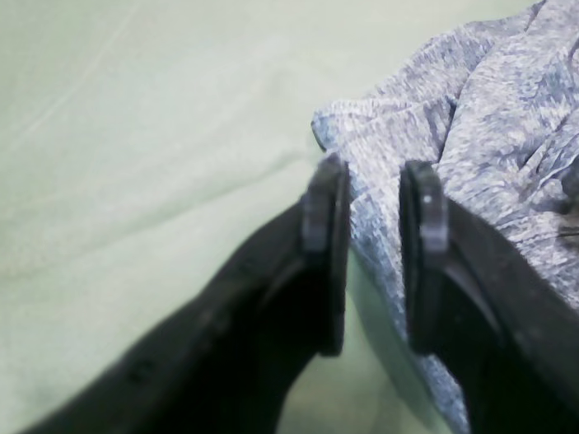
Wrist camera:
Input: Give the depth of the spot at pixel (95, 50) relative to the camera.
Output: 23.5 cm
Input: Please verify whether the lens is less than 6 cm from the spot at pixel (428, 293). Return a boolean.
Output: false
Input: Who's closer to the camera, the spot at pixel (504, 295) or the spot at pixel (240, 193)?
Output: the spot at pixel (504, 295)
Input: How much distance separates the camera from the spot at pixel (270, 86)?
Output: 23.0 cm
